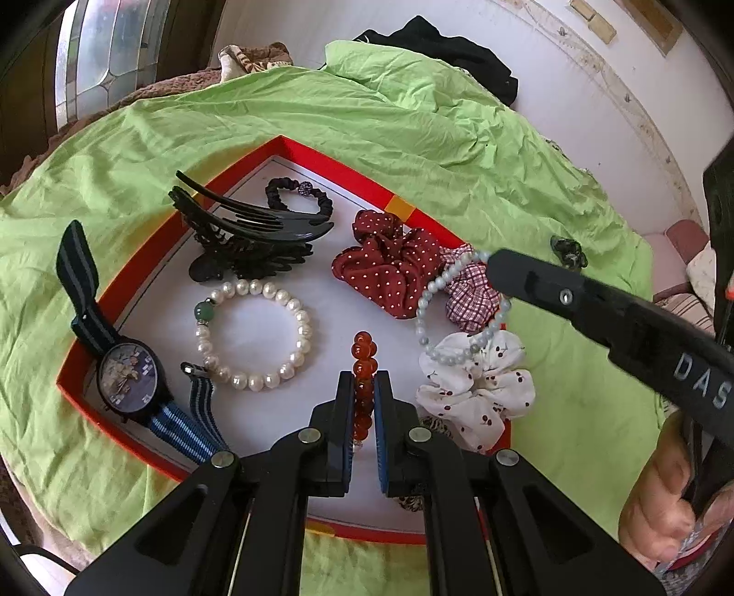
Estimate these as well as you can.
Between the plaid scrunchie seen at <473, 298> and the red dotted scrunchie seen at <390, 266>, the nearer to the camera turns out to be the red dotted scrunchie.
Of the two, the crumpled green sheet seen at <413, 138> and the striped-strap watch seen at <129, 374>, the one nearest the camera is the striped-strap watch.
Ranking the red-rimmed tray seen at <318, 158> and the white cherry-print scrunchie seen at <477, 390> by depth, the farther comes out as the red-rimmed tray.
Comparing pixel <217, 151> with pixel <575, 330>, the nearer to the camera is pixel <217, 151>.
Seen from the camera, pixel <418, 532> lies at a depth of 130 mm.
